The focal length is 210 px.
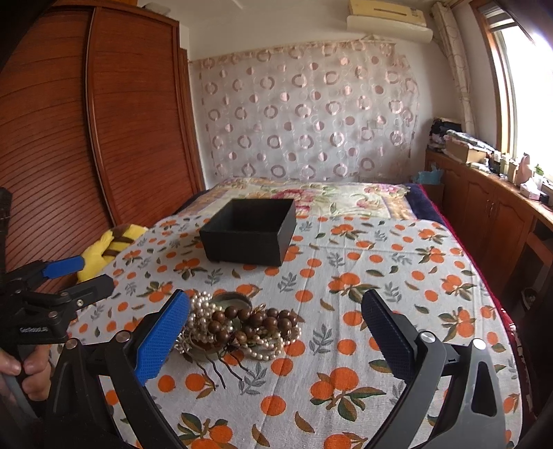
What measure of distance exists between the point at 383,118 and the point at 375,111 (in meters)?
0.102

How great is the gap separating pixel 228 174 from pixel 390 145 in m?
1.776

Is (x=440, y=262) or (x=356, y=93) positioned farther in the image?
(x=356, y=93)

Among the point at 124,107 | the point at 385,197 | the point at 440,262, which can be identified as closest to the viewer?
the point at 440,262

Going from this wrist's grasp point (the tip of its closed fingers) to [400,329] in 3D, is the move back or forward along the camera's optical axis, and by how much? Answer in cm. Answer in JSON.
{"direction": "back", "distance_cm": 6.3}

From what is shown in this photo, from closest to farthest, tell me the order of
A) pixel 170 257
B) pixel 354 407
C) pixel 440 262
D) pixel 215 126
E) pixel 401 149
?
pixel 354 407, pixel 440 262, pixel 170 257, pixel 401 149, pixel 215 126

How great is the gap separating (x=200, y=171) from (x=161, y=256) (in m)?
2.223

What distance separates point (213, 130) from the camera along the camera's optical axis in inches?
82.83

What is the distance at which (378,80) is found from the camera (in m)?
1.470

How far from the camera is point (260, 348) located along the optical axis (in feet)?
0.616

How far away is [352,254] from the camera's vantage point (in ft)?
1.017

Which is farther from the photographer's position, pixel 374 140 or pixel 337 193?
pixel 374 140

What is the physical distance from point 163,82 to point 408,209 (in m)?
1.635

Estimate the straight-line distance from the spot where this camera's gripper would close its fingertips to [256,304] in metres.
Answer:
0.131

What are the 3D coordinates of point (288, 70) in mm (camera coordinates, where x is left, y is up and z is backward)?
(-123, 1588, -1638)

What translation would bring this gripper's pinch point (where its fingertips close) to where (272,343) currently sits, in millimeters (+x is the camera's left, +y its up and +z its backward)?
(4, -72, -59)

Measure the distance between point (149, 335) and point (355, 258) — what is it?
0.948 ft

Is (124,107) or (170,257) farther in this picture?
(124,107)

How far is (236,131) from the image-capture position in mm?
2070

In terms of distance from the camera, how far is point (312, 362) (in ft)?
0.567

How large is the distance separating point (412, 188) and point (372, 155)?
2.747ft

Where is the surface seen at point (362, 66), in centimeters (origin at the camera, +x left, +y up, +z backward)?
(-83.0, 159.7, -143.8)

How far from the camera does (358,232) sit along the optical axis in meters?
0.360

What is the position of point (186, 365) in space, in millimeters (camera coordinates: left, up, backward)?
(92, -137, -174)

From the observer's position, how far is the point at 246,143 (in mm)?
2118

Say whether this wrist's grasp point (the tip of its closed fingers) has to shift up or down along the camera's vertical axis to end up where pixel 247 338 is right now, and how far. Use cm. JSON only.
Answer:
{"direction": "down", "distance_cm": 6.7}

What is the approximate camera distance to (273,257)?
297 mm
